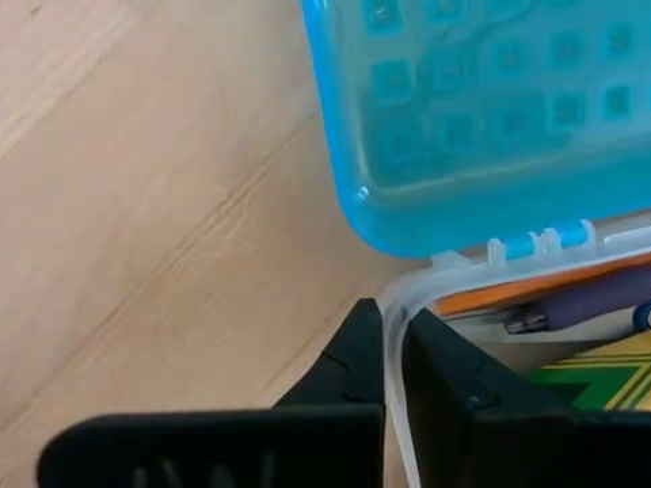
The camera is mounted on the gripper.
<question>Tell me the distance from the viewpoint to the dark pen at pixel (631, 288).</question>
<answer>124 millimeters or so.</answer>
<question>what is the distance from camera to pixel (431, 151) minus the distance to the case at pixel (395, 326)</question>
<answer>It's 33 millimeters farther away.</answer>
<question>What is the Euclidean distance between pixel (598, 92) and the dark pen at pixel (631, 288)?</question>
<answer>~58 millimeters</answer>
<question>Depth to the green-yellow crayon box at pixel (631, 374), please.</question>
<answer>It's roughly 110 millimeters from the lens.</answer>
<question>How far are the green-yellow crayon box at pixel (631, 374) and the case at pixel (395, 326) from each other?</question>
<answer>Somewhere around 71 millimeters.</answer>
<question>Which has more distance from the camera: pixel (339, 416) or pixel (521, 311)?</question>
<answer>Pixel (521, 311) is the more distant one.</answer>
